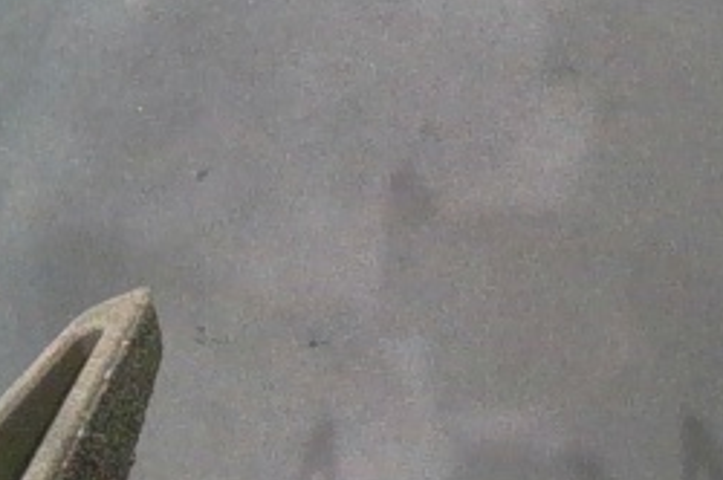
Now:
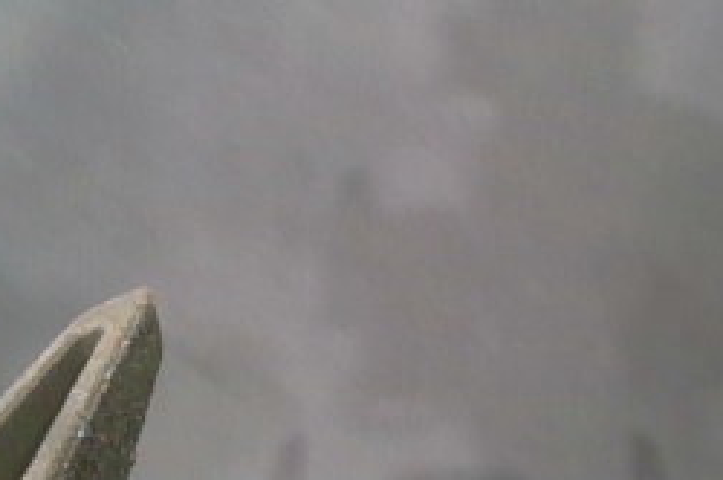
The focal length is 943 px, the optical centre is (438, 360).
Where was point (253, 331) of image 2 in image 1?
[361, 305]
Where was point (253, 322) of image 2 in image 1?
[361, 296]
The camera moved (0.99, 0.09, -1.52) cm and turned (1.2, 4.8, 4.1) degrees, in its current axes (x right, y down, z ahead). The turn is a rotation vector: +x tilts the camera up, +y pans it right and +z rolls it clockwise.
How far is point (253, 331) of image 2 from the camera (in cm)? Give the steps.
In image 1: (361, 305)
Lens distortion: small
Corrected for the turn = (361, 305) rotated by (-1.2, -4.8, -4.1) degrees = (278, 333)
Shift in x = 278 - 253 = 25 px
Pixels from centre = 278 - 438 = -160 px
Depth = (focal length × move right - pixels from centre × move ahead) / shift = (943 × 0.99 - (-160) × (-1.52)) / 25 = (933.57 - 243.2) / 25 = 690.37 / 25 = 27.6 cm
